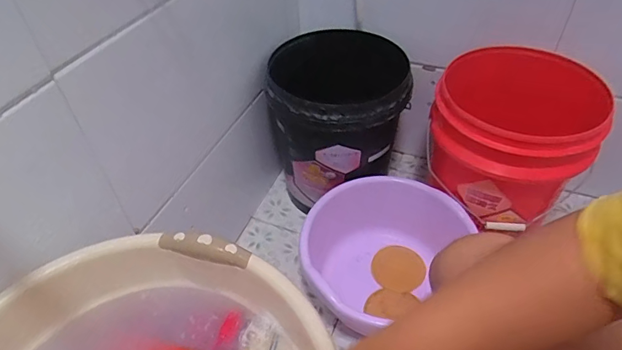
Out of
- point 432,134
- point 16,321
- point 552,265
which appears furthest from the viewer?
point 432,134

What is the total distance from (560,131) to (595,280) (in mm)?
820

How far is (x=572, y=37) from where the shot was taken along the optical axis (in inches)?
38.71

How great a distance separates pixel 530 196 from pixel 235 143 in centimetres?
70.9

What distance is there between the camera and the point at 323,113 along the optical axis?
0.849 metres

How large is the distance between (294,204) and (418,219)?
0.345m

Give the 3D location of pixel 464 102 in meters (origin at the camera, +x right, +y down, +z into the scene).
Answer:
(0.361, -0.171, 1.014)

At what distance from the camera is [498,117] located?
1032 mm

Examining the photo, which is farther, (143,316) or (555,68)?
(555,68)

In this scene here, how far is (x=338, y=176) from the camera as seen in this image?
97.7 centimetres

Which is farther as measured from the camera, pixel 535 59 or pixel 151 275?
pixel 535 59

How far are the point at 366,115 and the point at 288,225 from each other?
402mm

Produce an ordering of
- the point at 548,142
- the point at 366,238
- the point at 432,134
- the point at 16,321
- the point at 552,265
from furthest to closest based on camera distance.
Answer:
the point at 366,238 → the point at 432,134 → the point at 548,142 → the point at 16,321 → the point at 552,265

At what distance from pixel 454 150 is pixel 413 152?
0.468 metres

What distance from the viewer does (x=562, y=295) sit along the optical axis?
0.294m

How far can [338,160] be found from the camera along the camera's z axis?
3.099 ft

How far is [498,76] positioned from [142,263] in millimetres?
836

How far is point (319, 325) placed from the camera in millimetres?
461

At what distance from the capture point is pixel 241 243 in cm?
109.3

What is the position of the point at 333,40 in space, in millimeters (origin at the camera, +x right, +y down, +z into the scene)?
(54, -326, 1038)

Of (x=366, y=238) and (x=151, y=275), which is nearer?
(x=151, y=275)

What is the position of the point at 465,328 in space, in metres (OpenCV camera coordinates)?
(0.111, 0.110, 0.309)

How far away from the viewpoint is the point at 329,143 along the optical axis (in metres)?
0.895
